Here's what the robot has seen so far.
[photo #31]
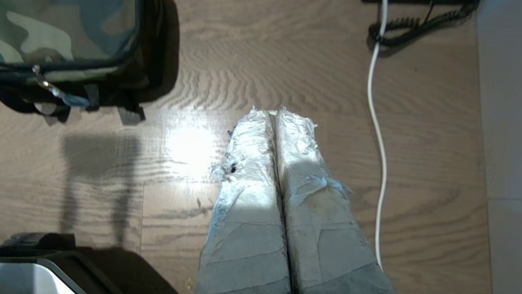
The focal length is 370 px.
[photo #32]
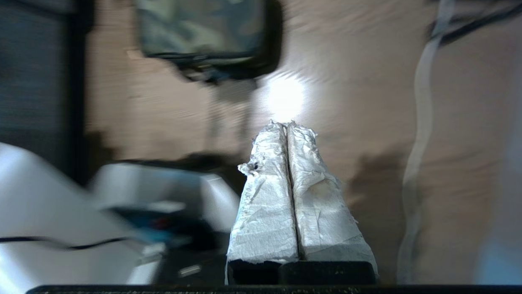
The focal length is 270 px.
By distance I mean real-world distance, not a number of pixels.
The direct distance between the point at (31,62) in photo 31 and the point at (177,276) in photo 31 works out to 41 cm.
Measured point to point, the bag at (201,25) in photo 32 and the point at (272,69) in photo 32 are 23 cm apart.
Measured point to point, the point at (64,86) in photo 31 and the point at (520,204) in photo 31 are 72 cm apart.
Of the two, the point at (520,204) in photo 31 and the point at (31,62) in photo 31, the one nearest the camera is the point at (31,62) in photo 31.
